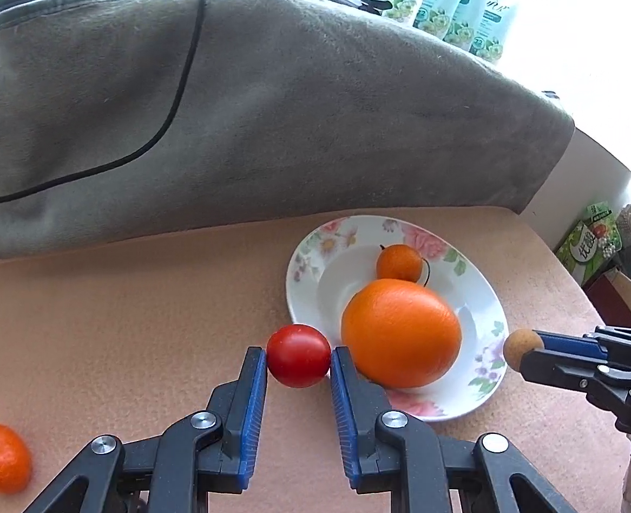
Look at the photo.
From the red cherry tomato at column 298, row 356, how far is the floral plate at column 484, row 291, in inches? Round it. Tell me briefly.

Roughly 8 inches in a straight line.

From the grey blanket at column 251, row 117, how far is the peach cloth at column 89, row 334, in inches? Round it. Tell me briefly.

Roughly 7 inches in a straight line.

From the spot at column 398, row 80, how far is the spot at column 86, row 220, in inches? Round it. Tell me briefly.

Roughly 10 inches in a straight line.

